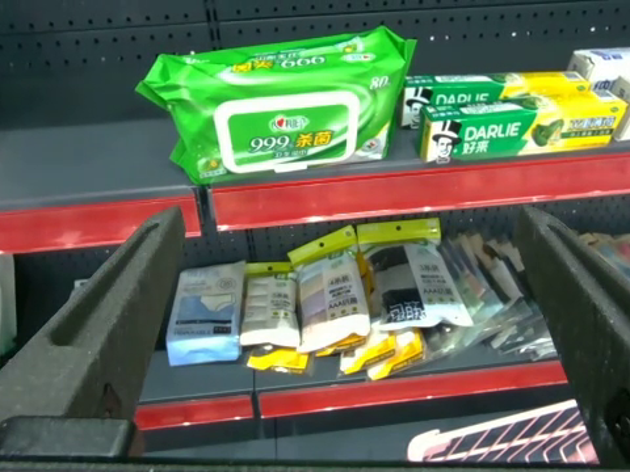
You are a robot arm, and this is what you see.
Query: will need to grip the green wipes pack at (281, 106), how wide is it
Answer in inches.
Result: 4.0 inches
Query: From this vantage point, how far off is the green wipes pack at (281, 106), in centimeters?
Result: 32.4 centimeters
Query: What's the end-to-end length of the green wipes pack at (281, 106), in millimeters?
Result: 177 millimeters
